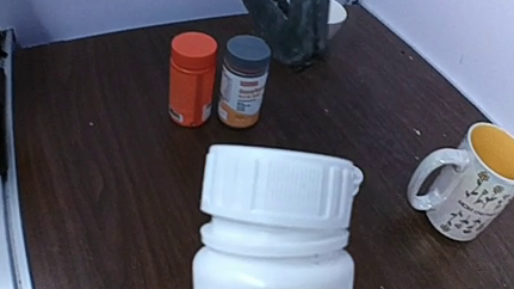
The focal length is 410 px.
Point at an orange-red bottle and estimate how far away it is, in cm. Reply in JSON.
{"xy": [193, 49], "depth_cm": 43.5}
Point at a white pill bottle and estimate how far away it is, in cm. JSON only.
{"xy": [272, 270], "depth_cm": 6.5}
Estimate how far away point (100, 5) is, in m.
0.638
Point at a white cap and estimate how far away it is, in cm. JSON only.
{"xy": [270, 186], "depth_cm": 6.7}
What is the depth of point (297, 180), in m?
0.068
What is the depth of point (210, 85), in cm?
46.6
